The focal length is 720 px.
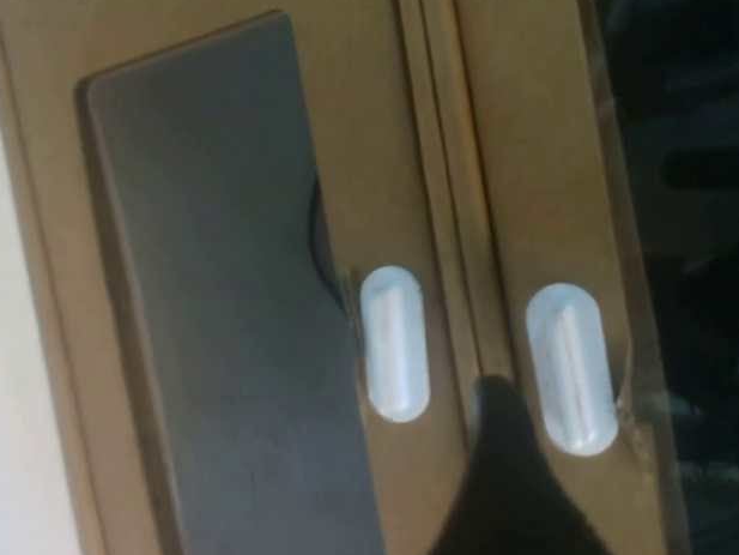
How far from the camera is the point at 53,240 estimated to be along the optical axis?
232 millimetres

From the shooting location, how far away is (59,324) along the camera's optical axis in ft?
0.77

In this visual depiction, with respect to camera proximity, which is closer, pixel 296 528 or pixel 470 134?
pixel 470 134

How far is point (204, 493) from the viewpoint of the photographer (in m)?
0.22

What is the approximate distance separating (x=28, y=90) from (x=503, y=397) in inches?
7.73

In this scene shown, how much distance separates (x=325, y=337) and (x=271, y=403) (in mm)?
27

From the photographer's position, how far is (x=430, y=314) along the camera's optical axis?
7.04 inches

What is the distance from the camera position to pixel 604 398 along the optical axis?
0.16 meters

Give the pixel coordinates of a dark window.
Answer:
(217,354)

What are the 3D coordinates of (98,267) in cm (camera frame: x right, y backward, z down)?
(-8.4, -22.6, -0.3)

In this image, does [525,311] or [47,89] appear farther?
[47,89]

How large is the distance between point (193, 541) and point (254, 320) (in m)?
0.07

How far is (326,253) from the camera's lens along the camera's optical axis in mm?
192

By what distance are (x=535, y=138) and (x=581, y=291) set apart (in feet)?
0.12

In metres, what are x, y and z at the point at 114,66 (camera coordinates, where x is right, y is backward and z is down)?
(-0.075, -0.215, -0.062)

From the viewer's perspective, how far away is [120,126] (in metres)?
0.22

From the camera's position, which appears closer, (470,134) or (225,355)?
(470,134)

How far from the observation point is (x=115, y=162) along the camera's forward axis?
0.22 metres
